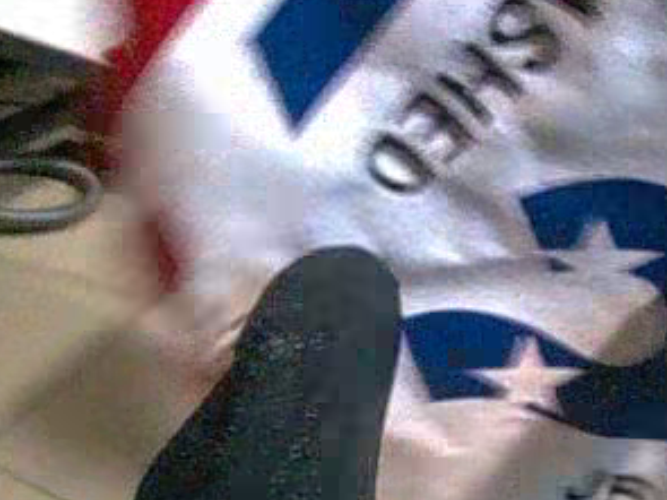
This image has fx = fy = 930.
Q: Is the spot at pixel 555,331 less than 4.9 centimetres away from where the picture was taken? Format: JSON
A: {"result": false}
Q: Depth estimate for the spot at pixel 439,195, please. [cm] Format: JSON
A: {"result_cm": 11.4}
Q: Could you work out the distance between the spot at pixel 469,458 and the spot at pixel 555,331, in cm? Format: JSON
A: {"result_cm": 2.5}
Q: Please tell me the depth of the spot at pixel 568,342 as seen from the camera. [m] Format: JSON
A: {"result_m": 0.115}
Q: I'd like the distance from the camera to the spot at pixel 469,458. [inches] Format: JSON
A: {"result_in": 5.0}
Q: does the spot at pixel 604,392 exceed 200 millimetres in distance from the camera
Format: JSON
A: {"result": false}
